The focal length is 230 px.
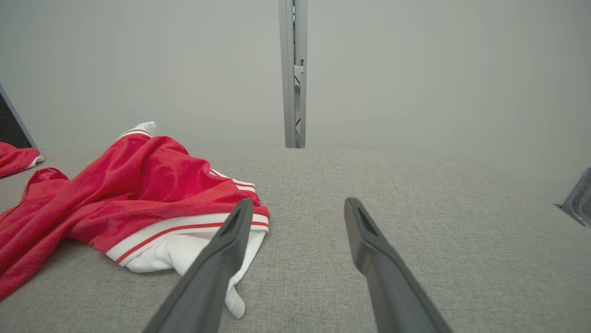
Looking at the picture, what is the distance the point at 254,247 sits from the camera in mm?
217

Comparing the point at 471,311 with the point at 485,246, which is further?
the point at 485,246

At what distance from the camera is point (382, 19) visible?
572 mm

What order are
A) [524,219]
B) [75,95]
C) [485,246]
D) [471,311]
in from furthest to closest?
[75,95]
[524,219]
[485,246]
[471,311]

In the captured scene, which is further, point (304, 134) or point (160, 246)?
point (304, 134)

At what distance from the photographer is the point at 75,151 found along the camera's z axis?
0.482 meters

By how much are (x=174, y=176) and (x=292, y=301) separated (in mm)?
191

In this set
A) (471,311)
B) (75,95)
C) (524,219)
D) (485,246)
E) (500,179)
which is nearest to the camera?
(471,311)

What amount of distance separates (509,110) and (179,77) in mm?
988

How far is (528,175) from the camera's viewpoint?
73.4 centimetres

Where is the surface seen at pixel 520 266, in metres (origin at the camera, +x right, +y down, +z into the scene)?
(0.222, 0.080, 0.213)

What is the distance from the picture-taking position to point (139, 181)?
0.859 ft

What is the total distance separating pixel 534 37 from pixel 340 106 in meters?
0.527

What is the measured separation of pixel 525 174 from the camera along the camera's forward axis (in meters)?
0.732

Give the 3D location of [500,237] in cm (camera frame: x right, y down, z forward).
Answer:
(23.0, 5.8, 24.5)

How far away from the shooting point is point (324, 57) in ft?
2.069

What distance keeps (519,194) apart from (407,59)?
0.456 metres

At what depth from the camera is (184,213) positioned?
21.7 centimetres

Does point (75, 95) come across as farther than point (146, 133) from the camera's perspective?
Yes

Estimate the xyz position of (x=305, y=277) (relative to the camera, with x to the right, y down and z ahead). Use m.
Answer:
(0.009, 0.081, 0.199)

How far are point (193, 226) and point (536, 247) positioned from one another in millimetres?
361

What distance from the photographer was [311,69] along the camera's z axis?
0.650 metres

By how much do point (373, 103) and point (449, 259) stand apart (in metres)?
0.565
